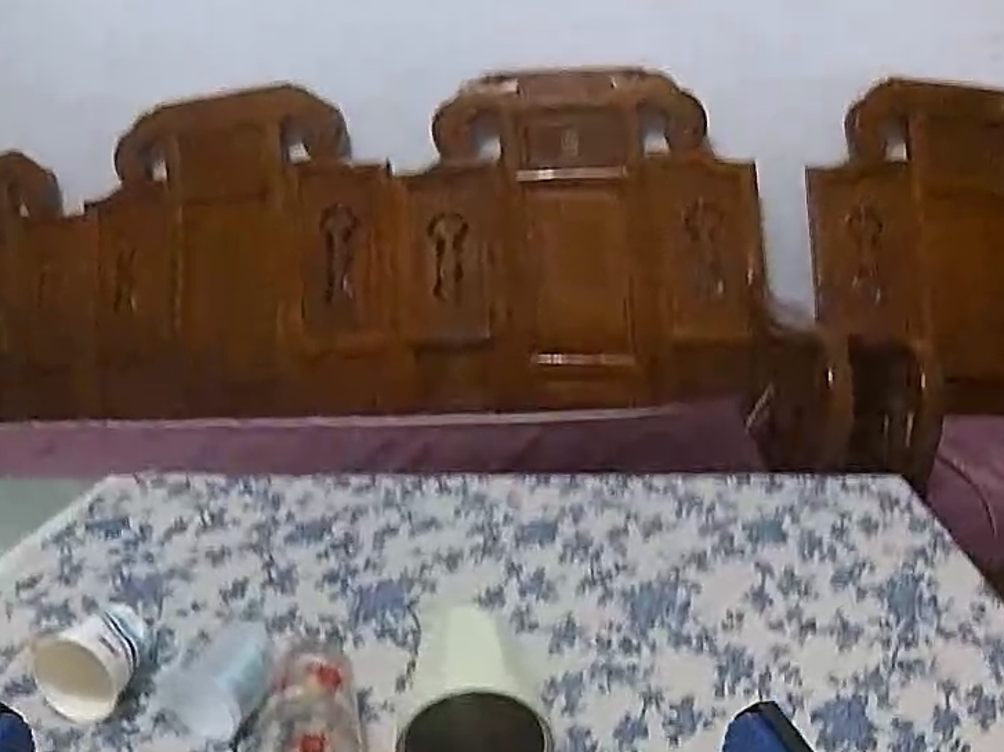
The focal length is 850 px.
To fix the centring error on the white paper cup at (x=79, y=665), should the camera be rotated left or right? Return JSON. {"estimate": "left"}
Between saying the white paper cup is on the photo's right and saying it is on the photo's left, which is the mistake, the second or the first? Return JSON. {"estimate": "the first"}
